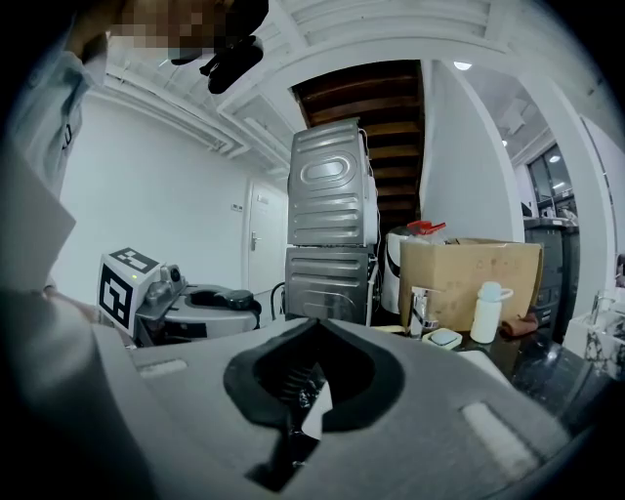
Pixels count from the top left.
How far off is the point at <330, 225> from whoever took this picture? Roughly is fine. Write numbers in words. eighty-five centimetres
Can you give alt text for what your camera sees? A fisheye view of a white-walled room with two stacked metal appliances under a wooden staircase and a cluttered dark table to the right.
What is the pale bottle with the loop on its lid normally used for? Holding drinks
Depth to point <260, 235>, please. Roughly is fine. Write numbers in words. two hundred seventy centimetres
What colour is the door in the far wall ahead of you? White
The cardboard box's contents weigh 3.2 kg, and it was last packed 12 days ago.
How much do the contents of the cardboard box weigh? The contents of the cardboard box weigh 3.2 kg.
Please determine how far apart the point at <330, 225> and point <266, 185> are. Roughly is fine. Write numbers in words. two hundred forty-nine centimetres
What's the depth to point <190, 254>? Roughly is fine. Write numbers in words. one hundred fifty-eight centimetres
